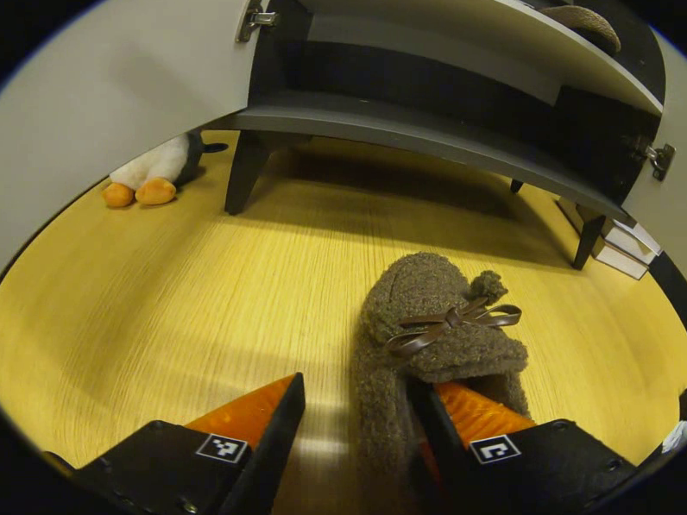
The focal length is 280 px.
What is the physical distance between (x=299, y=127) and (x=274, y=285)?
13.9cm

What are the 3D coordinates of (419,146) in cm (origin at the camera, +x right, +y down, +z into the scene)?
(5.6, -9.5, 18.6)

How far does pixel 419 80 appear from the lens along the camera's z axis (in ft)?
1.134

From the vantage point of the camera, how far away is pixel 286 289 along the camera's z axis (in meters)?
0.211

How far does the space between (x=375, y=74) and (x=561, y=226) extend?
43.2cm

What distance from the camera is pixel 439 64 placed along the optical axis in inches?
12.47

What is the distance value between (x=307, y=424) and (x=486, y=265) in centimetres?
23.8

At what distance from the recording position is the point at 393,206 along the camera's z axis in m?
0.326

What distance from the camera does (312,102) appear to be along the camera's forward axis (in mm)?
245

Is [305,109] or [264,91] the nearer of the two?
[305,109]

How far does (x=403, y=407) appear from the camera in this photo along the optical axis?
0.108 metres

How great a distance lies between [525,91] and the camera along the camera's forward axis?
317 millimetres

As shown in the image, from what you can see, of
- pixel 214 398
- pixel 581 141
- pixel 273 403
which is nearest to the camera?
pixel 273 403

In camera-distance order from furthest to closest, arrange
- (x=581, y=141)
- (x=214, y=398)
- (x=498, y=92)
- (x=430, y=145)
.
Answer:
(x=498, y=92)
(x=581, y=141)
(x=430, y=145)
(x=214, y=398)

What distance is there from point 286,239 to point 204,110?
0.152 metres

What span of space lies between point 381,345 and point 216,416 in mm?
90

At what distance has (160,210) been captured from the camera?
10.55 inches

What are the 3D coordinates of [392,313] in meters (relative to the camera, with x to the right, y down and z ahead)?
(0.026, 0.034, 0.143)

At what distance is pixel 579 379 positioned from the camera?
15.5 centimetres

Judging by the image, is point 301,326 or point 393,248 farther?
point 393,248

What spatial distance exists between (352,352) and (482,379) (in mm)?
88

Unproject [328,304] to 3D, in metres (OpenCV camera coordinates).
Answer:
(-0.012, 0.041, 0.205)

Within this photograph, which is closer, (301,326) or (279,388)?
(279,388)
